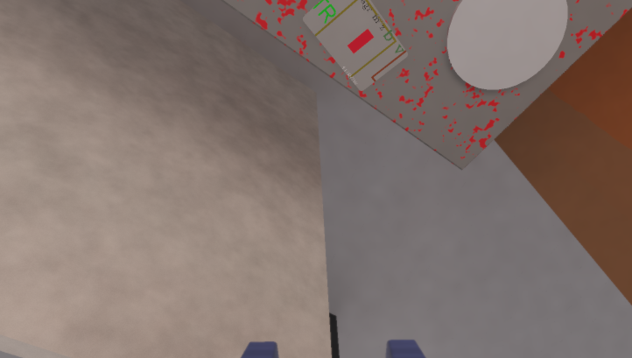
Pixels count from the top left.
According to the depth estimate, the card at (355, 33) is 35.9 cm from the camera.
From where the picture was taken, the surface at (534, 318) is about 180.2 cm away.
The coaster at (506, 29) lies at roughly 35.6 cm from the camera.
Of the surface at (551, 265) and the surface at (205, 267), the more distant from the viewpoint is the surface at (551, 265).
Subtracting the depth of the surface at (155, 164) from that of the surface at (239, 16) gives 55.0 cm.
